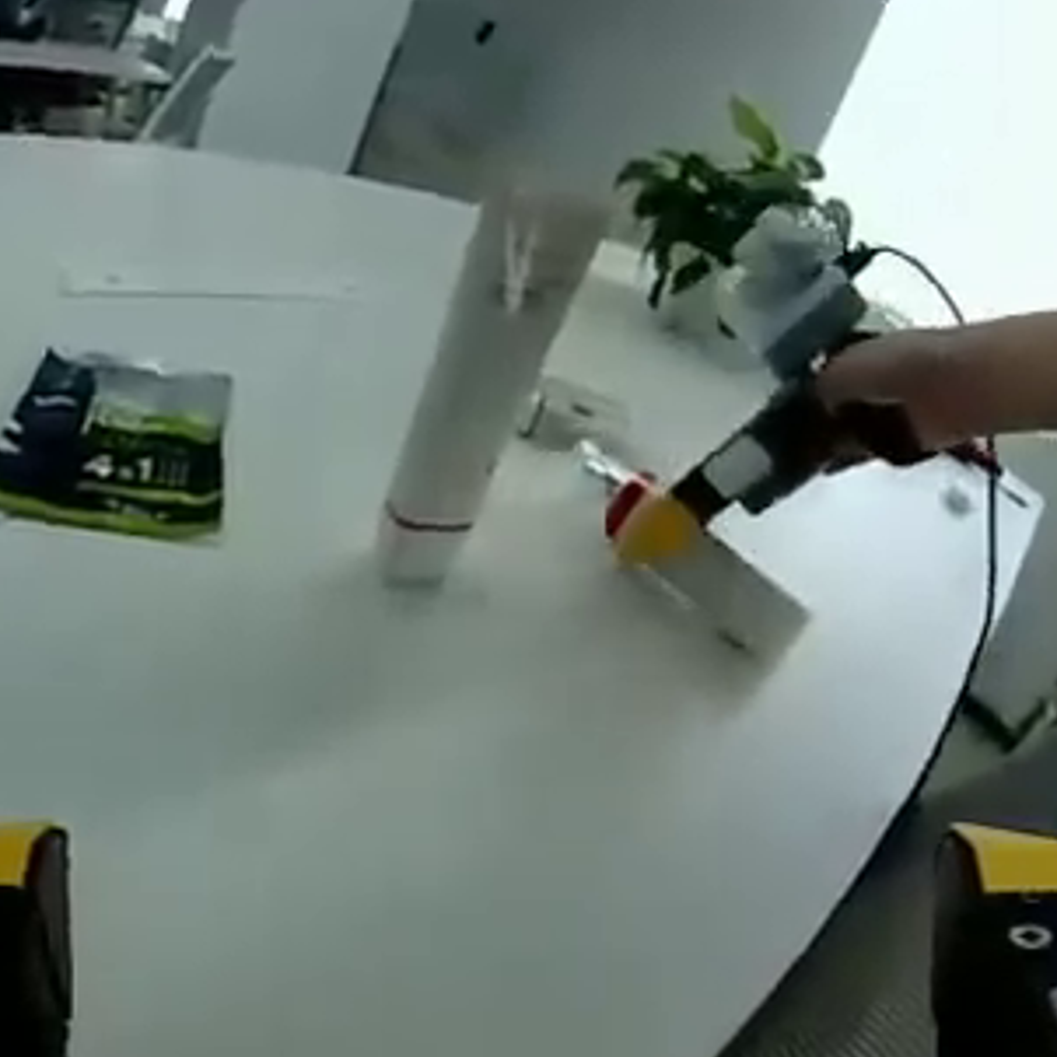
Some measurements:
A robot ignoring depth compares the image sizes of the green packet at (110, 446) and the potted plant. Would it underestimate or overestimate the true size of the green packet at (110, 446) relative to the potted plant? overestimate
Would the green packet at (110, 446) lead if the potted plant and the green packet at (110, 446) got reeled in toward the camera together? yes
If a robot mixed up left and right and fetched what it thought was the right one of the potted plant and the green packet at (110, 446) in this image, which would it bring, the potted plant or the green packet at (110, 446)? the green packet
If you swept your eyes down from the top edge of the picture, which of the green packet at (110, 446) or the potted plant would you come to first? the potted plant
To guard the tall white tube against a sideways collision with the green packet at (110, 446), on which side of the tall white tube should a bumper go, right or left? left
